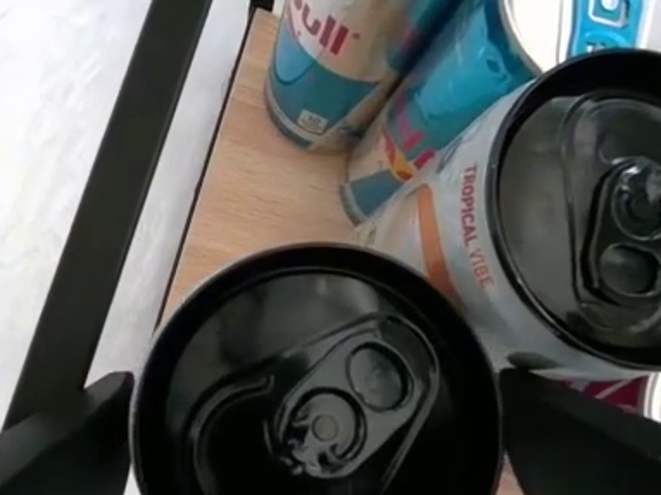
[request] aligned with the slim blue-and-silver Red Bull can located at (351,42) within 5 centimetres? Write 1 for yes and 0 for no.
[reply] 0
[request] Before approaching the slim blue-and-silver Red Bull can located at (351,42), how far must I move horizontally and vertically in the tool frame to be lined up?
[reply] 1.6 centimetres right, 7.3 centimetres up
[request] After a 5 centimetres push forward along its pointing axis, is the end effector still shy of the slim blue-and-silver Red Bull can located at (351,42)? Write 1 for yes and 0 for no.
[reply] 1
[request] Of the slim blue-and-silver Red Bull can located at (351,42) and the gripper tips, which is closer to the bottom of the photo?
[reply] the gripper tips
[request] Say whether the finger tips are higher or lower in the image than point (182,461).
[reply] higher
